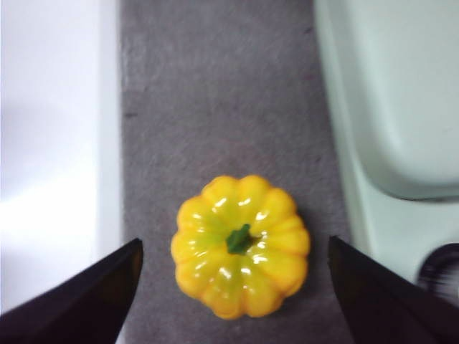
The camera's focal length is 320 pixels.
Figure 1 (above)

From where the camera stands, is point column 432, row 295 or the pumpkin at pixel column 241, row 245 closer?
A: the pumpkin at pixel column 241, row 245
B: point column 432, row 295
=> B
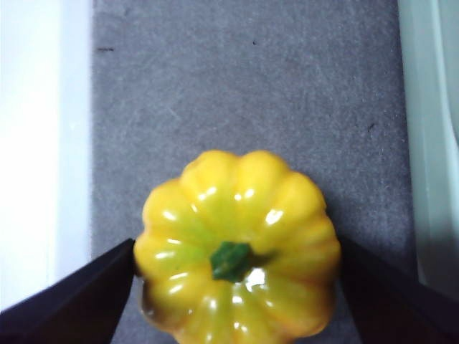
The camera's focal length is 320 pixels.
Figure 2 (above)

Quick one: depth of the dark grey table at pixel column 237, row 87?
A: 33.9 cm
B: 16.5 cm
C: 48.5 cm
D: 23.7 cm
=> B
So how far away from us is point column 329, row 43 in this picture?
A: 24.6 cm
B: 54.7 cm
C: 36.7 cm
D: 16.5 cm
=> D
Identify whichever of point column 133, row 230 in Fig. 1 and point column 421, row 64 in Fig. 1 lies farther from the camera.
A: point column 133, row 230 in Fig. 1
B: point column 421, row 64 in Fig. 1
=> A
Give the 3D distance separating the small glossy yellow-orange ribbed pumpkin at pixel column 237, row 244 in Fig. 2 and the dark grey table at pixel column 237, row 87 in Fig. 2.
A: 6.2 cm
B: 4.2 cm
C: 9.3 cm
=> C
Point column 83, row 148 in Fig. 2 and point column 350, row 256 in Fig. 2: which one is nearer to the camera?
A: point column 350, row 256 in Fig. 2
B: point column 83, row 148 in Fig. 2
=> A
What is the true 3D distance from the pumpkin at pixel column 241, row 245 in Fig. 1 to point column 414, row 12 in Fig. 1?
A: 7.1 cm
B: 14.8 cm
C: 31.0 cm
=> B
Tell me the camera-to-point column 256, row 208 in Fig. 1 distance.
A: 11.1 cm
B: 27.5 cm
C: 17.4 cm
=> C
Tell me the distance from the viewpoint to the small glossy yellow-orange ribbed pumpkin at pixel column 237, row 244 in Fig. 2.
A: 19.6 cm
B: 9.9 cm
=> B
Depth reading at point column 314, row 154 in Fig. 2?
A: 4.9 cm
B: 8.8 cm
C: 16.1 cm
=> C
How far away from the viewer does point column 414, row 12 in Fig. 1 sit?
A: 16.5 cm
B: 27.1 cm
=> A
